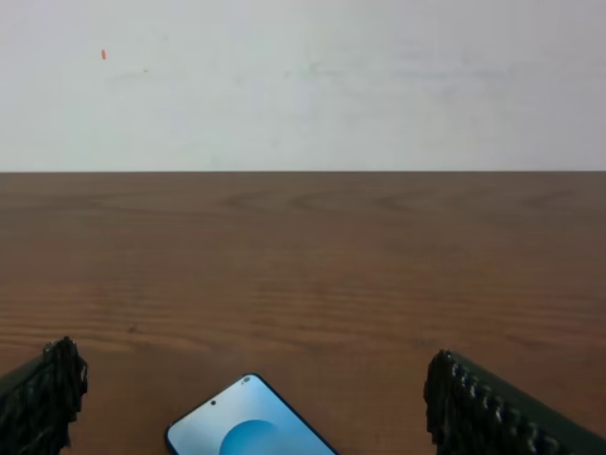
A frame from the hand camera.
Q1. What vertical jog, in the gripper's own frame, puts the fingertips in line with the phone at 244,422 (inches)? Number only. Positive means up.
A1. -6.0

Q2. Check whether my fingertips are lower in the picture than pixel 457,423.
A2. no

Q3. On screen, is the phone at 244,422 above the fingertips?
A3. no

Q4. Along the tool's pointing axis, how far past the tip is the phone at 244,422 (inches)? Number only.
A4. 4.2

